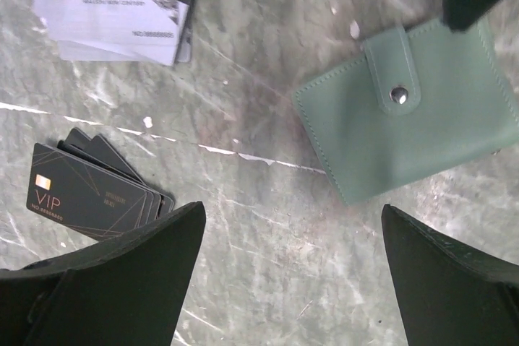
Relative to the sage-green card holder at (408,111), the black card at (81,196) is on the left in the image.
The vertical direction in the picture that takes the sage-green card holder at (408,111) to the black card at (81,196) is down.
